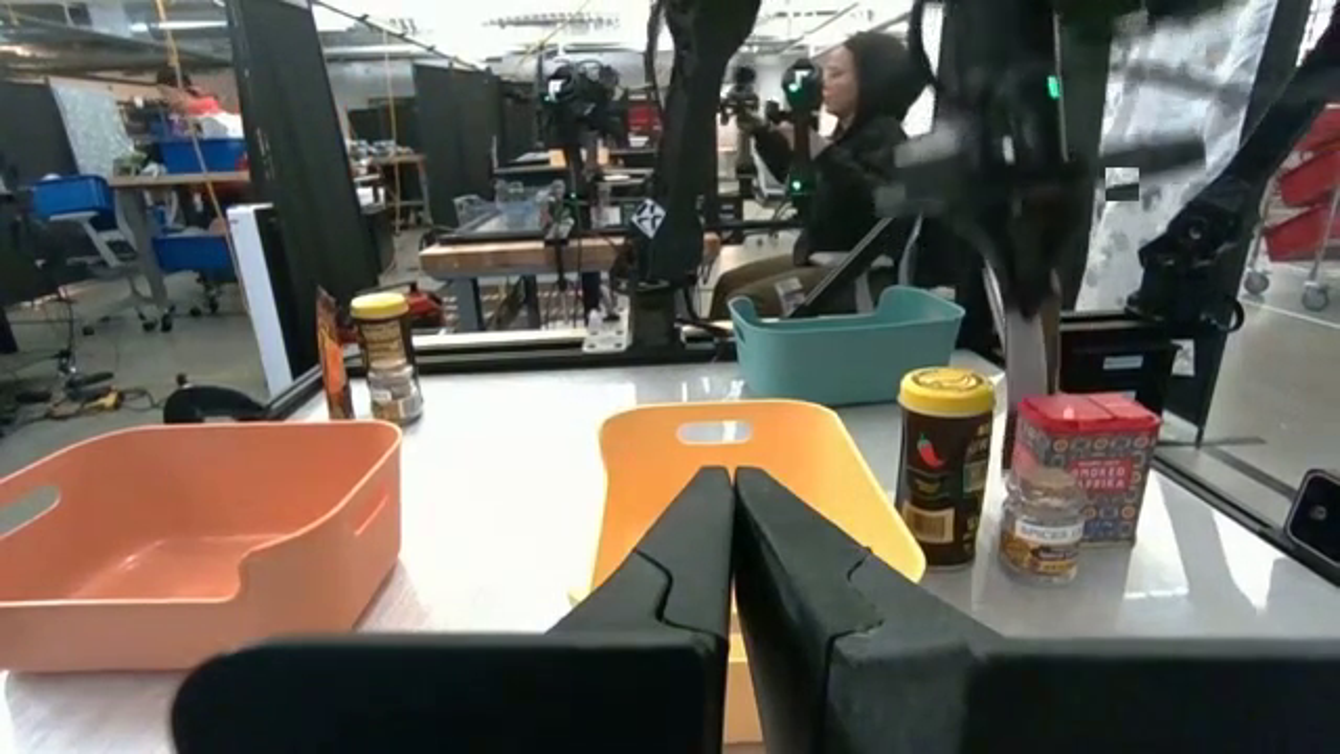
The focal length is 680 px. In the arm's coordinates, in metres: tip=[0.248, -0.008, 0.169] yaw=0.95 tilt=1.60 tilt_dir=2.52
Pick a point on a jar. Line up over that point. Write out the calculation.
Jar: at (1043, 493)
Going straight down, the gripper lands: below the picture
Offset right in the picture ≈ 0.179 m
Offset up in the picture ≈ 0.226 m
Picture right, in the arm's axes = (cos(yaw), sin(yaw)) = (cos(0.95), sin(0.95)) = (0.582, 0.813)
Picture up, in the arm's axes = (-sin(yaw), cos(yaw)) = (-0.813, 0.582)
Move = offset right × picture right + offset up × picture up = 0.179 × (0.582, 0.813) + 0.226 × (-0.813, 0.582) = (-0.080, 0.277) m
Goal = tip + move = (0.248, -0.008) + (-0.080, 0.277) = (0.168, 0.269) m
Distance to move = √((-0.080)² + 0.277²) = 0.288 m
Already lined up (within 0.02 m)? 0.288 ≥ 0.02, so no
